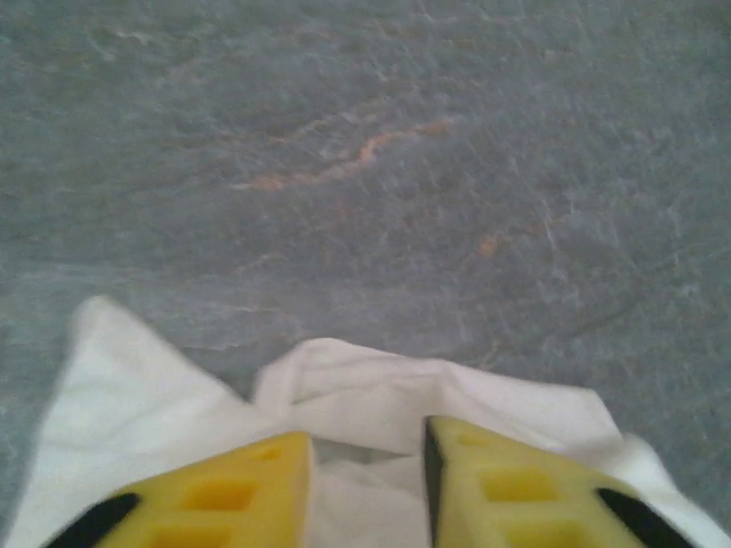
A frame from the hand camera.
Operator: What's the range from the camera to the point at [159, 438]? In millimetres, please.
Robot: 218 millimetres
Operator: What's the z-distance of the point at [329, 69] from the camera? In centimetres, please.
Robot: 32.9 centimetres
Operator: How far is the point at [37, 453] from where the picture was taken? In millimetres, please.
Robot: 219 millimetres
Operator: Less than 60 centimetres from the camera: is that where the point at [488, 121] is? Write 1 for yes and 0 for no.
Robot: 1
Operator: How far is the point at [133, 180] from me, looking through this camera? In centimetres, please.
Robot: 26.7 centimetres
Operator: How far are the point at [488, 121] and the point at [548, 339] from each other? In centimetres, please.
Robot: 18.0 centimetres
